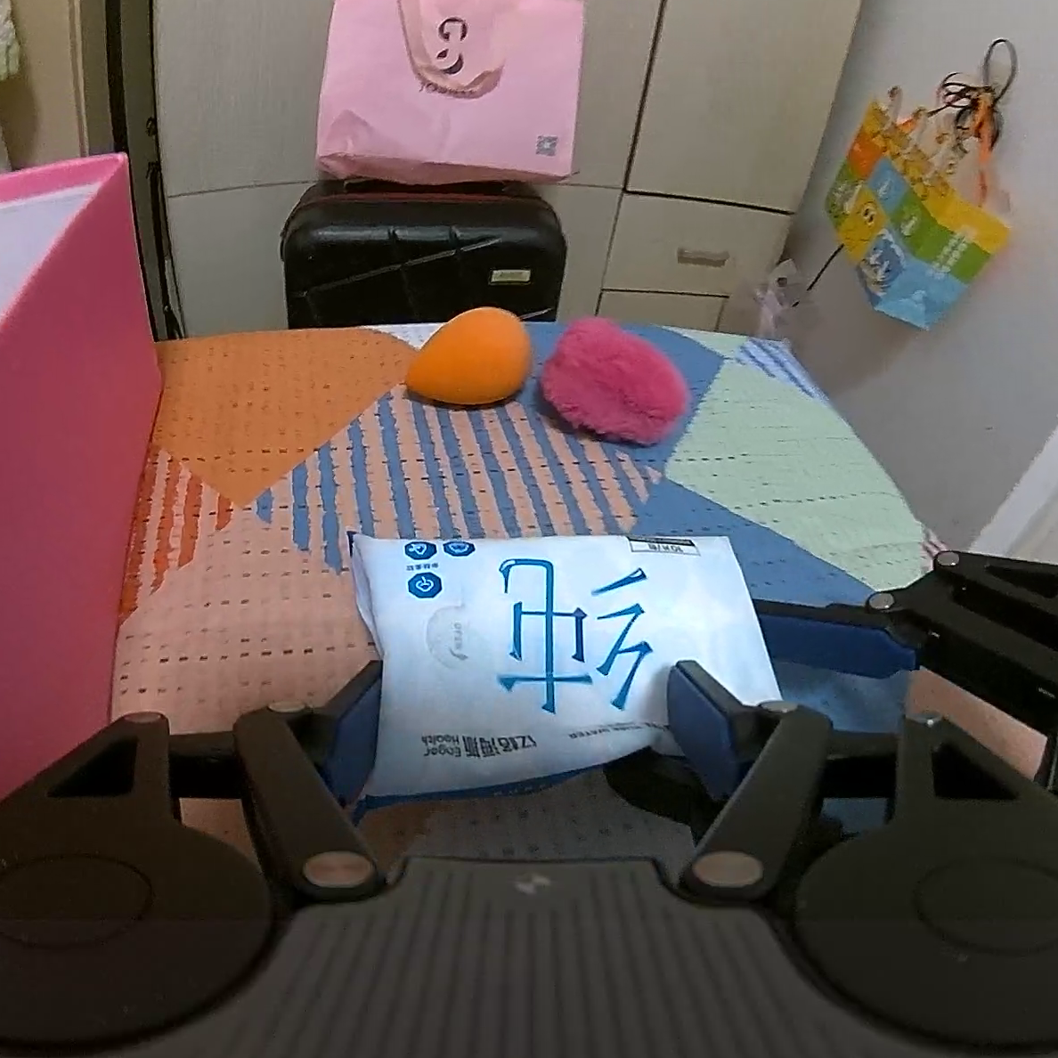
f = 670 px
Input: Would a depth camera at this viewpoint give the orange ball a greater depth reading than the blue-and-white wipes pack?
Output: Yes.
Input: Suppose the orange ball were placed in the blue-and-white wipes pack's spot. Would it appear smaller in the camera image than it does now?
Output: No.
